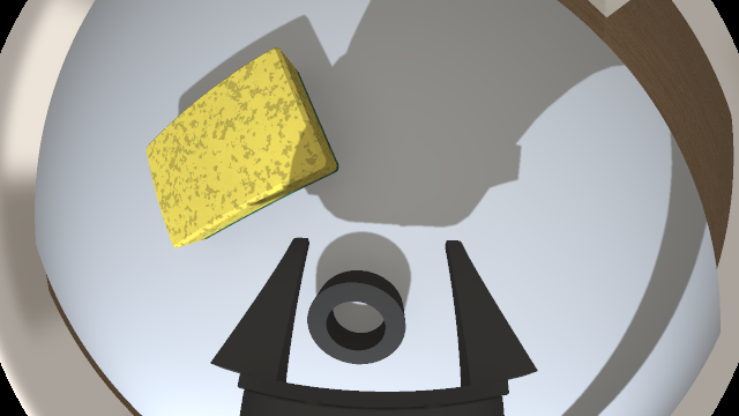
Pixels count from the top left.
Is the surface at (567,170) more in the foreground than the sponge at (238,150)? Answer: Nope
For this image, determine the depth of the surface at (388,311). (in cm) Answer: Approx. 12.0cm
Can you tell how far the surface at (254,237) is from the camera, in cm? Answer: Approx. 14.2cm
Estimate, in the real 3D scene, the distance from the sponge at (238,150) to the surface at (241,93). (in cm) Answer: Approx. 2.9cm
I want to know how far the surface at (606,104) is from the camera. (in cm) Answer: Approx. 11.6cm
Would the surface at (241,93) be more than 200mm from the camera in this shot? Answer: Nope
